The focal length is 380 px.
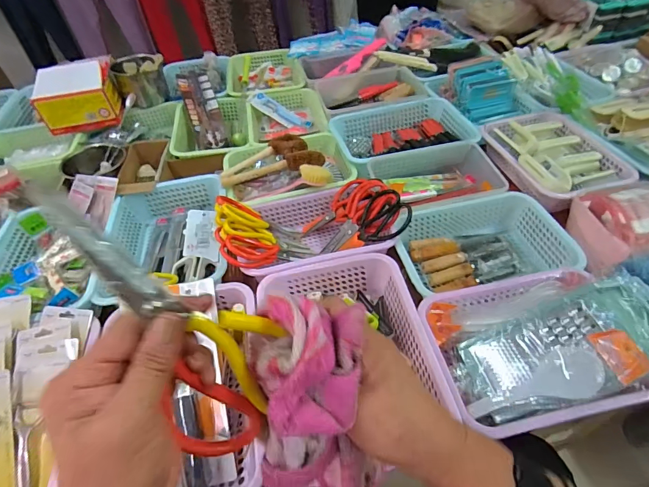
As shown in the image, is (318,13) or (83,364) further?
(318,13)

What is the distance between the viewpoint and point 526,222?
77.0 cm

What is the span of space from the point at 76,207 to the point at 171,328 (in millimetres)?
797

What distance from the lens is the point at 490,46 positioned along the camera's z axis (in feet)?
4.169

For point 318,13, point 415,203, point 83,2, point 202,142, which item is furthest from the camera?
point 318,13

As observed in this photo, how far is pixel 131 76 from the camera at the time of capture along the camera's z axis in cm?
112.2

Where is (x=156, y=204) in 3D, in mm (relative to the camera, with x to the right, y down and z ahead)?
(-398, -92, 906)

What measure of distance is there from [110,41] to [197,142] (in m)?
1.511

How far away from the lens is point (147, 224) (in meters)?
0.900

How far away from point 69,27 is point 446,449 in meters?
2.554

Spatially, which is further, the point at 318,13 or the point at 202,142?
the point at 318,13

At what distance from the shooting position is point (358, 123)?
106.6 centimetres

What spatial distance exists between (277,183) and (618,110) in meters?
0.834

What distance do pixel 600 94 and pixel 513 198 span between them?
0.501 m

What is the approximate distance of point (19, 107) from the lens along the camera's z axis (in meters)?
1.303

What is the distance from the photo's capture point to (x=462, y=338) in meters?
0.618

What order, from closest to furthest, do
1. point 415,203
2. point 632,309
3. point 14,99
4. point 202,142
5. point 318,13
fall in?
point 632,309, point 415,203, point 202,142, point 14,99, point 318,13

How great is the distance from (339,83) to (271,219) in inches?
25.76

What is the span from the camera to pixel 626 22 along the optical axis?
3.977 feet

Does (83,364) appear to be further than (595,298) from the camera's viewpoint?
No

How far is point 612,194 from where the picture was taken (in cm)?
68.8

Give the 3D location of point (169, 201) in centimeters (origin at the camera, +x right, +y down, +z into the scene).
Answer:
(-36.8, -9.9, 91.0)

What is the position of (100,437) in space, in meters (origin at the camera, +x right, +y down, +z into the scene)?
(-0.111, 0.096, 0.189)
